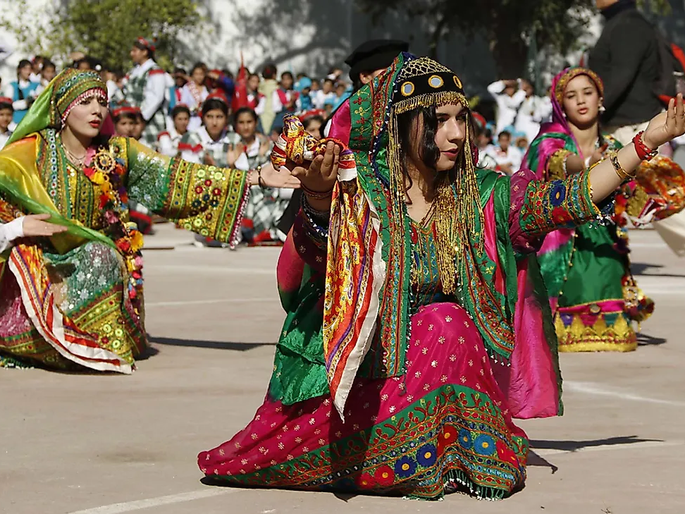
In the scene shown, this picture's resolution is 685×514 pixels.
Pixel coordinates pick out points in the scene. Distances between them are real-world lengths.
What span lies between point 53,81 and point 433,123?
3.44 metres

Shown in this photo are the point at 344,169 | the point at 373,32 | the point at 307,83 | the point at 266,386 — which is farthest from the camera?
the point at 373,32

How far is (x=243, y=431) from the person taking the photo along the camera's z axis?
4756 mm

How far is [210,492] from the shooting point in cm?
466

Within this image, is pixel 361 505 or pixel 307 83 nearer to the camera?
pixel 361 505

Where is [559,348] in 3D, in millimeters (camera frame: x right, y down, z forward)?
(1210, 511, 8130)

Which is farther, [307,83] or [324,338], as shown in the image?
[307,83]

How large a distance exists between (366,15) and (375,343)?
28284mm

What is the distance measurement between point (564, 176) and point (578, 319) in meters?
0.87

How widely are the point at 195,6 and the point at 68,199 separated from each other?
66.1 ft

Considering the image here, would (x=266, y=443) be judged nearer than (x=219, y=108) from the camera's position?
Yes

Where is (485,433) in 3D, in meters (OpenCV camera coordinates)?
(0.44, 0.55, 4.51)

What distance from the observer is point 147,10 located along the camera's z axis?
2597 centimetres

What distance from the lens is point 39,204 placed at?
7329mm

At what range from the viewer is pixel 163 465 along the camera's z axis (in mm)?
5075

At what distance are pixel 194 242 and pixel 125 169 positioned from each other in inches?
297

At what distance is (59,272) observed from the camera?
7.36 metres

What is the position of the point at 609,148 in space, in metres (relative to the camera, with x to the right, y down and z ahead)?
(1.50, -0.61, 8.18)

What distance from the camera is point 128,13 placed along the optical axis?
2520 centimetres

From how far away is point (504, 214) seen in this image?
4.71 m

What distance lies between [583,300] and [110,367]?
266cm

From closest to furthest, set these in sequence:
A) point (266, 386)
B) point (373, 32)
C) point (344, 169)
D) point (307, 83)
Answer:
point (344, 169)
point (266, 386)
point (307, 83)
point (373, 32)

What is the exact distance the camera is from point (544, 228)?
4.63m
